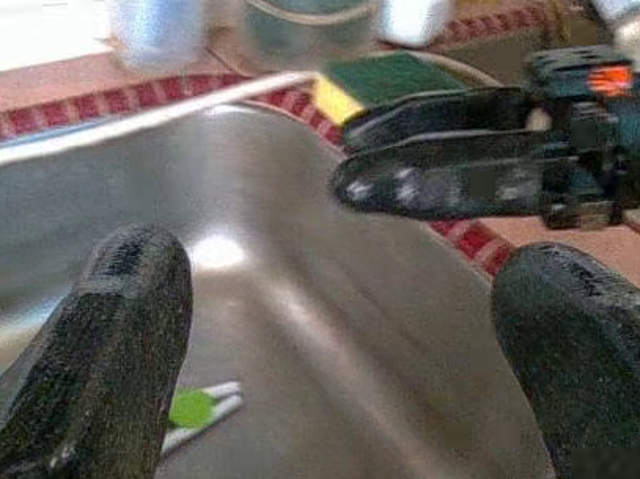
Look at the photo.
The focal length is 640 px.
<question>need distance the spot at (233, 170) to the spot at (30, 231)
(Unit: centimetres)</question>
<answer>14.0 cm</answer>
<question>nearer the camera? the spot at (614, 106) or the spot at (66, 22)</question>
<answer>the spot at (614, 106)</answer>
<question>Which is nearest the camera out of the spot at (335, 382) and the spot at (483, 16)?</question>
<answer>the spot at (335, 382)</answer>
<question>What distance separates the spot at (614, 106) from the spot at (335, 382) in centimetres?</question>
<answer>27.1 cm</answer>
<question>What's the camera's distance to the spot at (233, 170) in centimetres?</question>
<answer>44.1 cm</answer>
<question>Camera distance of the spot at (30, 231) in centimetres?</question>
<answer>40.5 cm</answer>
